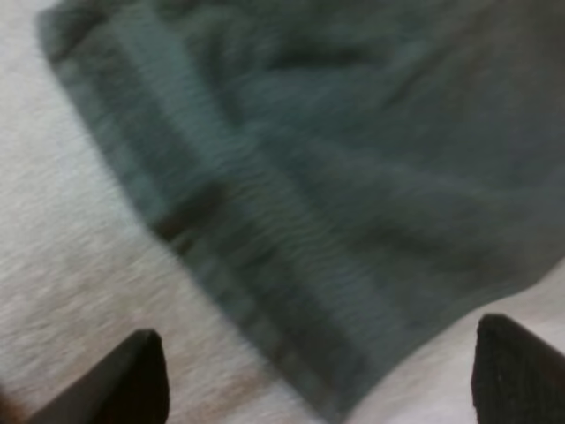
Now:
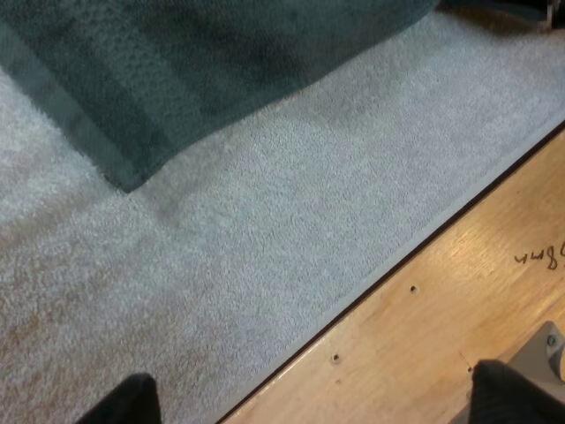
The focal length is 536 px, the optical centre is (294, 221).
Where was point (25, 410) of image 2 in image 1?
out of view
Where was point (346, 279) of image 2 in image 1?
out of view
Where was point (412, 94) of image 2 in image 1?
out of view
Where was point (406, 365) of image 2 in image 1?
out of view
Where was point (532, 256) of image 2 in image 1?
out of view
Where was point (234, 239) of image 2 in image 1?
out of view
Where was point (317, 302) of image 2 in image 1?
out of view
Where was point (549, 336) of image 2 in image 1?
out of view
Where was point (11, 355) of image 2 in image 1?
out of view
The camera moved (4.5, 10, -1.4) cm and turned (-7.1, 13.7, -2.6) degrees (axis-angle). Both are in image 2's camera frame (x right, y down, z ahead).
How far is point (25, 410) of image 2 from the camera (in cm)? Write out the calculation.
In image 1: out of view, so can't triangulate
Depth ~ 28.9 cm
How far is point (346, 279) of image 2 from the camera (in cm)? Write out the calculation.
In image 1: out of view, so can't triangulate
Depth ~ 34.0 cm
